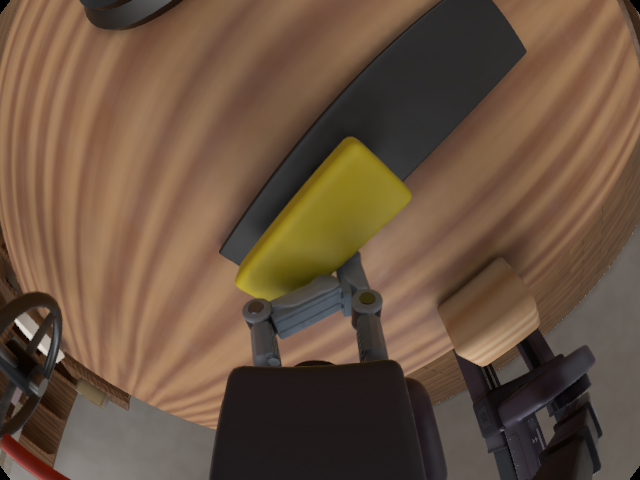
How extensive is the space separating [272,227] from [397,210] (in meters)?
0.054

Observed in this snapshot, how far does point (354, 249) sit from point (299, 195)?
33mm

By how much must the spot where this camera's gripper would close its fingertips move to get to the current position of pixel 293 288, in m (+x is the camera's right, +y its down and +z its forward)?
(-0.014, 0.005, -0.006)

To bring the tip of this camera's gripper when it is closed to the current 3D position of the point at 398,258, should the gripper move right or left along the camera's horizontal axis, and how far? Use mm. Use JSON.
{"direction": "right", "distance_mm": 57}

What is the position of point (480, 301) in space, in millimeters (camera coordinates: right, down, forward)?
(132, 51, 159)

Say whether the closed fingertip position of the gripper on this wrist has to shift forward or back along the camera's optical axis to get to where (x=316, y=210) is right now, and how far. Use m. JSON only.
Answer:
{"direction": "back", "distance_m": 0.028}

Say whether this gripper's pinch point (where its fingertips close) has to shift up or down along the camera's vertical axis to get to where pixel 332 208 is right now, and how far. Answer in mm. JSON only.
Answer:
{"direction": "up", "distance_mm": 30}

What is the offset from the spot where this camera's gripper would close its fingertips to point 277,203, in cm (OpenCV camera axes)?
(-2.5, -3.9, 1.5)

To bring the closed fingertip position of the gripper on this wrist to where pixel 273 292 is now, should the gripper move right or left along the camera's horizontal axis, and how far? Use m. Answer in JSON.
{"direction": "left", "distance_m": 0.024}

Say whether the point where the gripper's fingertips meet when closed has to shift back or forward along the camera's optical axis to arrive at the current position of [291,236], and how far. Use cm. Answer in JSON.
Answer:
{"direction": "back", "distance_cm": 2.2}

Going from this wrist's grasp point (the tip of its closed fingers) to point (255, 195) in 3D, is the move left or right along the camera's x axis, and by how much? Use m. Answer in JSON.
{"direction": "left", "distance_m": 0.040}

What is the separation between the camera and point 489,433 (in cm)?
45.7

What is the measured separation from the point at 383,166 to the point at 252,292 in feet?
0.278

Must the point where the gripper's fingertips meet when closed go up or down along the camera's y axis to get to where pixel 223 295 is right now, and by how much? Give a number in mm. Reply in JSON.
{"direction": "down", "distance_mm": 29}

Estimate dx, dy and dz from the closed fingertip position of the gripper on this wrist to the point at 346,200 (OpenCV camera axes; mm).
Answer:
(9, -33, -30)

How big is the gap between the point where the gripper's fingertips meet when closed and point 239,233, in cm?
6.1

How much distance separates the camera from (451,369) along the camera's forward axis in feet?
6.294

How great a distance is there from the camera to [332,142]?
0.115 m

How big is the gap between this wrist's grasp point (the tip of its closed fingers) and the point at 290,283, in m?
0.017

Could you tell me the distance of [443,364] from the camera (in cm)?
181.3
